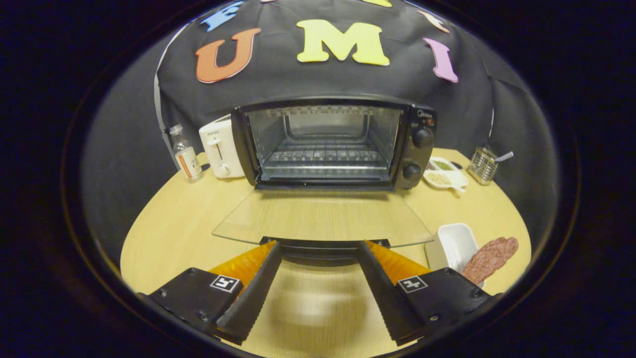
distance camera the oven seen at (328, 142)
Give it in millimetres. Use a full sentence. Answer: The oven seen at (328, 142) lies at roughly 425 mm from the camera.
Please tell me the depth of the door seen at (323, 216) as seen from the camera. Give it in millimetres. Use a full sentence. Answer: Relative to the camera, the door seen at (323, 216) sits at a depth of 263 mm.
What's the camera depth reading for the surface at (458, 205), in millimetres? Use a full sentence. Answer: Along the camera's viewing axis, the surface at (458, 205) is 252 mm out.
